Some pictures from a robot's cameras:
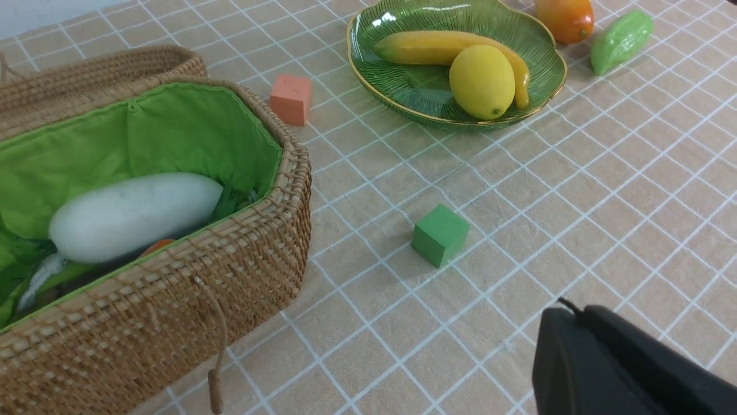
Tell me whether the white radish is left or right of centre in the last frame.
left
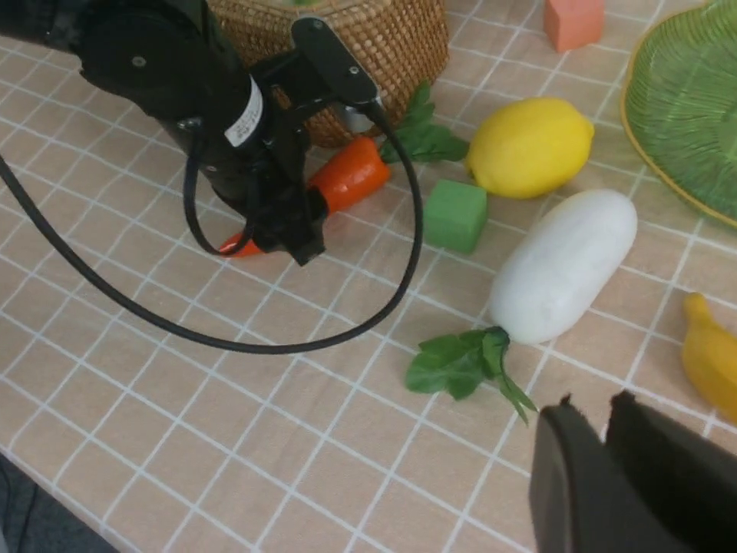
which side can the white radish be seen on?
right
